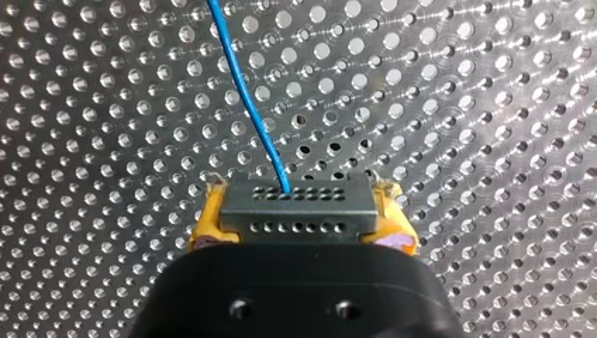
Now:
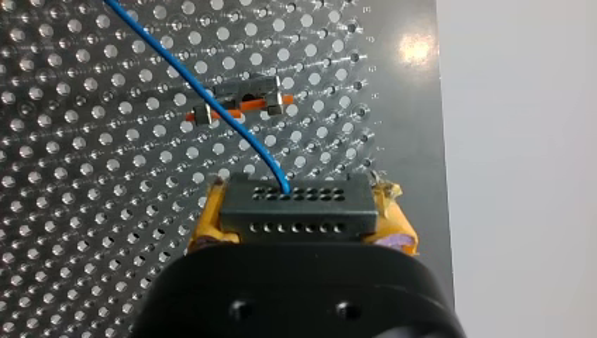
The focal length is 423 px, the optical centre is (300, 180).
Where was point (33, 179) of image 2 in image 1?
[425, 39]
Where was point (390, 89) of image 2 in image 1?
out of view
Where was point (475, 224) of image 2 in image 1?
out of view
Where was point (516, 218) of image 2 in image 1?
out of view
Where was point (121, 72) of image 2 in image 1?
out of view
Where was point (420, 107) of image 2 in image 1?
out of view
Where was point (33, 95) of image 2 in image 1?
out of view
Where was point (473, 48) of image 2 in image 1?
out of view
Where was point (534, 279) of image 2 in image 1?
out of view
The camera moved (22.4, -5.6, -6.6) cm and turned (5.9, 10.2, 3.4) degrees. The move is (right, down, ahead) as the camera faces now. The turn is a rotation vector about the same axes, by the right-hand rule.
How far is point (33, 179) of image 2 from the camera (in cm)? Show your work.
Same point in image 1: (425, 39)
Lens distortion: small
With the camera's turn undone = (425, 39) rotated by (-5.9, -10.2, -3.4) degrees = (337, 85)
Disparity in x = 337 - 33 = 304 px
Pixels from centre = 337 - 300 = 37 px
Depth = (focal length * move right - pixels from centre * move ahead) / disparity = (423 * 22.4 - 37 * (-6.6)) / 304 = (9475.2 - (-244.2)) / 304 = 9719.4 / 304 = 32.0 cm
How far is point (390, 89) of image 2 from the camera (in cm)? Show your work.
Same point in image 1: out of view, so can't triangulate
Depth ≈ 34.6 cm
